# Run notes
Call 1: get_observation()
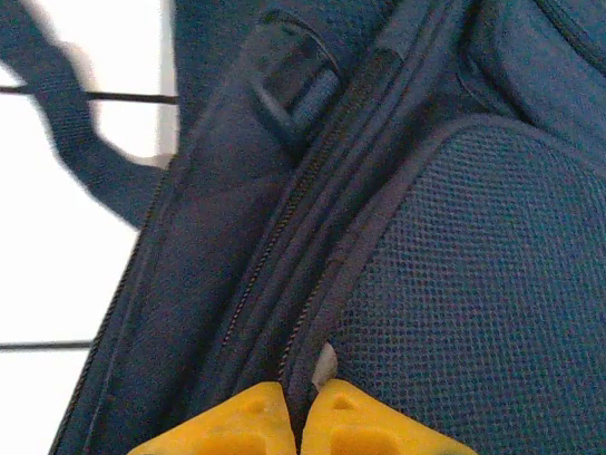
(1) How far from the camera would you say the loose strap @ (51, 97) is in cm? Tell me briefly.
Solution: Estimated at 17.2 cm.
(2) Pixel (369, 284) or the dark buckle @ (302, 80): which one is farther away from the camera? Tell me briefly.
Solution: The dark buckle @ (302, 80) lies farther out.
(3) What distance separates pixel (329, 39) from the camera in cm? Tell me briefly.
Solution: Depth: 14.7 cm.
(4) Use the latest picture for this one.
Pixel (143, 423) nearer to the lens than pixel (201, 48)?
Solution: yes
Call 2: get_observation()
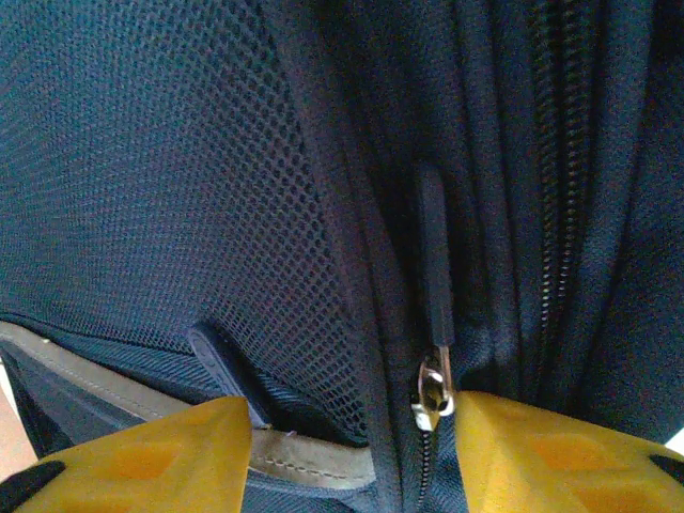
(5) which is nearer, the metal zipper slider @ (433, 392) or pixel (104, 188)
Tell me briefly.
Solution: The closer one is the metal zipper slider @ (433, 392).
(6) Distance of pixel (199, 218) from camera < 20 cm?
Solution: yes
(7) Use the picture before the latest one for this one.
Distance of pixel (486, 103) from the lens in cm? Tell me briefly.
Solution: It's about 17.8 cm away.
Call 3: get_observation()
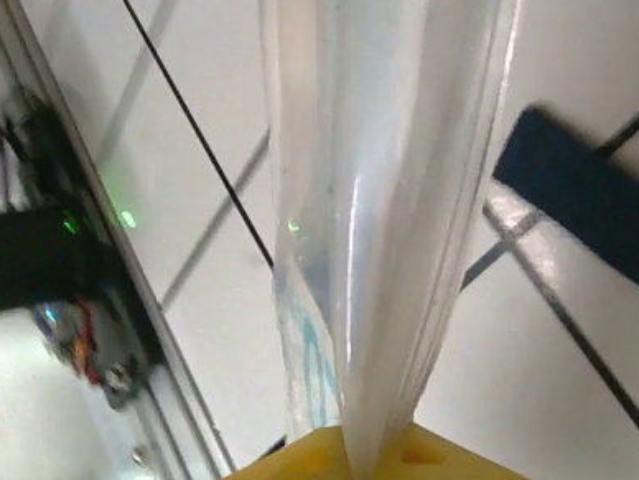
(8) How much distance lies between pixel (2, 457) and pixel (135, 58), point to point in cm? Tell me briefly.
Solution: That's roughly 45.4 cm.
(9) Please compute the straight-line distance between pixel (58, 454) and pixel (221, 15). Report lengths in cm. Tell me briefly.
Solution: Estimated: 37.7 cm.
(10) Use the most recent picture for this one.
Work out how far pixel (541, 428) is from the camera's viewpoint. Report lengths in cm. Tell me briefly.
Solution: The depth is 19.5 cm.
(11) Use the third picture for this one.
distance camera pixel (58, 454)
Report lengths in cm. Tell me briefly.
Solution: Approximately 50.7 cm.
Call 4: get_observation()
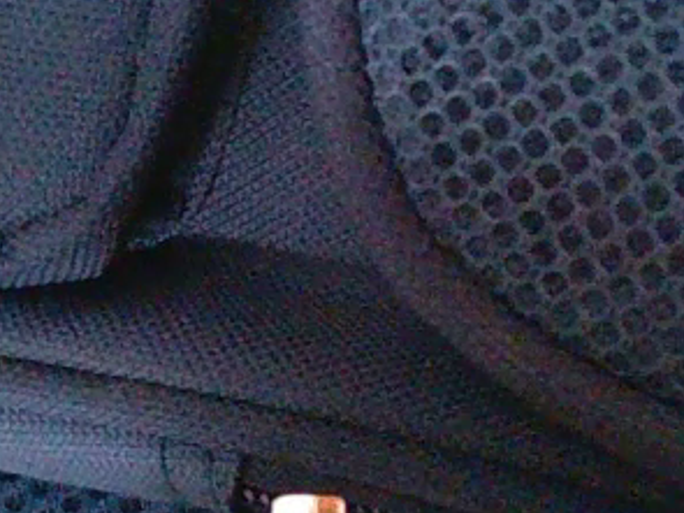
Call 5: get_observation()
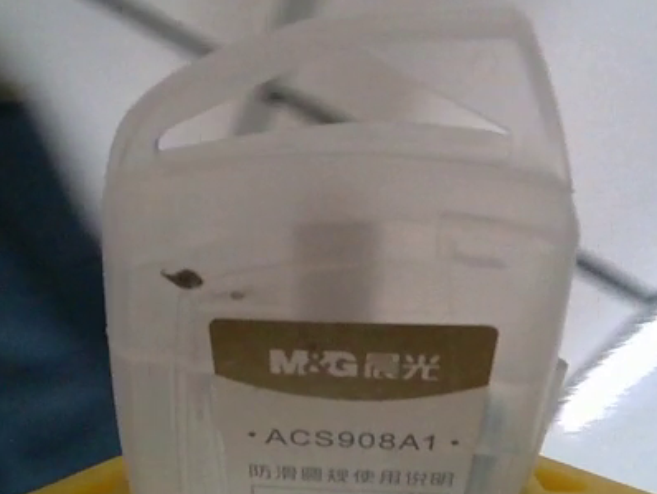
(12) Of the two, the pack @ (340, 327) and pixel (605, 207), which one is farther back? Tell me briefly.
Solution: It's pixel (605, 207).
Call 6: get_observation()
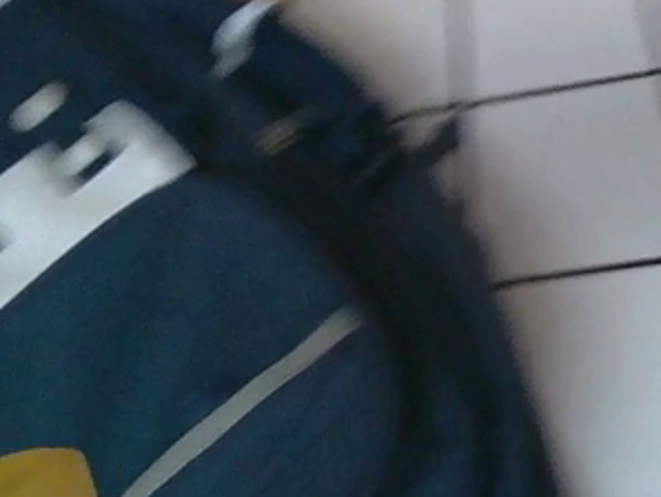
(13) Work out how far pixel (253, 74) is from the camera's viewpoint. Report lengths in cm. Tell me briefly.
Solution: 39.6 cm, roughly.
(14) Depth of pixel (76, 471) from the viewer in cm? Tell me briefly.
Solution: Roughly 9.9 cm.
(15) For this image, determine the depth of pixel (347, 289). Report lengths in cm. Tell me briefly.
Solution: The depth is 29.9 cm.
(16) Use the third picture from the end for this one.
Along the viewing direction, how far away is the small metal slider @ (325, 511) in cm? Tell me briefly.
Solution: Roughly 8.4 cm from the viewpoint.
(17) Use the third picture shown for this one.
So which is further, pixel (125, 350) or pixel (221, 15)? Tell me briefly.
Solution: Pixel (125, 350) is farther.
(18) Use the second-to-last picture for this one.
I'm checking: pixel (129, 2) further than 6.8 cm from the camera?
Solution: yes
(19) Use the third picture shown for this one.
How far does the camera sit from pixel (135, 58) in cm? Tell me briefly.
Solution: About 34.5 cm.
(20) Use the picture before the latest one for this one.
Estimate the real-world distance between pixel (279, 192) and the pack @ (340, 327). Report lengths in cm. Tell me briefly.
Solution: 1.4 cm or so.
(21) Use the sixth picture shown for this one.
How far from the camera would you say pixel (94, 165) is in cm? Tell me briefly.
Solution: Depth: 37.2 cm.
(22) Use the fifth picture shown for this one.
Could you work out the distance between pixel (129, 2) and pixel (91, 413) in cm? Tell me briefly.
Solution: Looks like 11.5 cm.
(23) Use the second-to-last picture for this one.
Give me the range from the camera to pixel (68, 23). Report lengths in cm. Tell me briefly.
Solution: The depth is 15.5 cm.
